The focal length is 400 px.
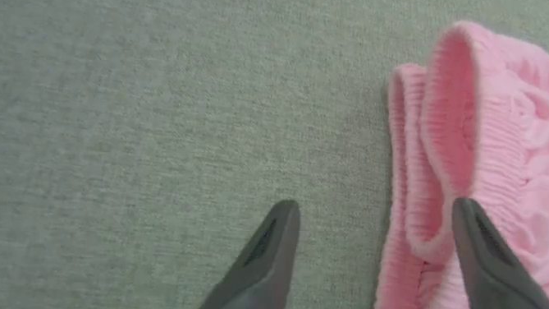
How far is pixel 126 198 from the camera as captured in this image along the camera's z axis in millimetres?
146

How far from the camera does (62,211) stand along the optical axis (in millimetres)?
141

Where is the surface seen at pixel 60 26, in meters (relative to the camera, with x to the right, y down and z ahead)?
(-0.081, -0.049, 0.176)

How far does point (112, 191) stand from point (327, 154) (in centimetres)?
7.8

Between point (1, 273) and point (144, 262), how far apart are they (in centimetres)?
3.9

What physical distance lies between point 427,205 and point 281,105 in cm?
7.2

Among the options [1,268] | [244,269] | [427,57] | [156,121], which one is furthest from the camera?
[427,57]

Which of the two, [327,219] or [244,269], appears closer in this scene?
[244,269]

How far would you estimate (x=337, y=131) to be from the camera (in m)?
0.169

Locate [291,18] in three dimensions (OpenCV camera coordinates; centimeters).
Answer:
(0.8, -6.4, 19.6)

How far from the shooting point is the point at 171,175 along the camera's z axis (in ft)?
0.497

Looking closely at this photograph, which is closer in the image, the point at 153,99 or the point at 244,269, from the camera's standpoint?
the point at 244,269

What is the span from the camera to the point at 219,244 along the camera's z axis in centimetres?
14.2

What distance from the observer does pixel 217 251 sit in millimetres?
141

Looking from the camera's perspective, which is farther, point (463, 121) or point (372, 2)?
point (372, 2)

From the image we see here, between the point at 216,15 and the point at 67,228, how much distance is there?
106 millimetres

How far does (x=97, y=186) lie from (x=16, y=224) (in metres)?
0.024

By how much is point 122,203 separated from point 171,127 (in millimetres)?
33

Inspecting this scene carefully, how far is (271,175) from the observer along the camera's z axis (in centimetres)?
15.6

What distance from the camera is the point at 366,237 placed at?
149 millimetres

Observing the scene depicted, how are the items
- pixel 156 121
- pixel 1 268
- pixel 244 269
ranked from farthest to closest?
pixel 156 121, pixel 1 268, pixel 244 269

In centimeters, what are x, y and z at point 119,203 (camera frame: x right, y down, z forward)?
(-5.0, 1.6, 14.5)

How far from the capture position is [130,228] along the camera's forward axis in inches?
5.57
